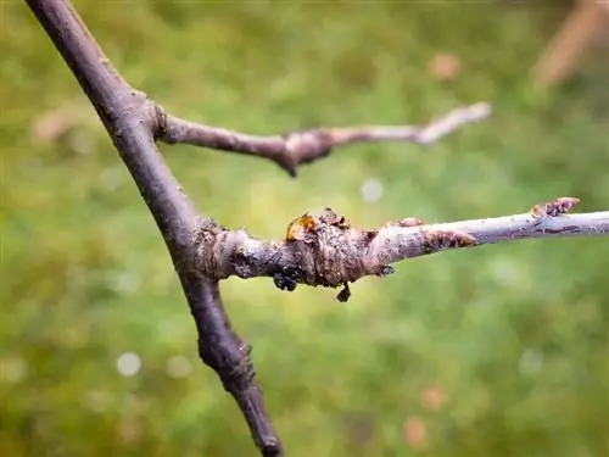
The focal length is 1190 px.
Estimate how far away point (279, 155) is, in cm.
30.8
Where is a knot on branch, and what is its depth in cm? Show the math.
Pixel: (327, 252)
Edge pixels: (274, 272), (390, 267)
Size in the image = sqrt((390 - 274)^2 + (272 - 267)^2) = 116 px
Real size: about 2.2 cm
Depth = focal length * real size / size in the image = 1190 * 2.2 / 116 = 22.6 cm
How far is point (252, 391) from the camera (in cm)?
25.5
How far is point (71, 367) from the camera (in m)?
0.389
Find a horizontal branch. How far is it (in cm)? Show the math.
Pixel: (309, 139)
Edge pixels: (158, 139), (490, 112)
Size in the image = sqrt((490 - 158)^2 + (139 - 112)^2) = 333 px
Real size: about 8.7 cm
Depth = focal length * real size / size in the image = 1190 * 8.7 / 333 = 31.1 cm
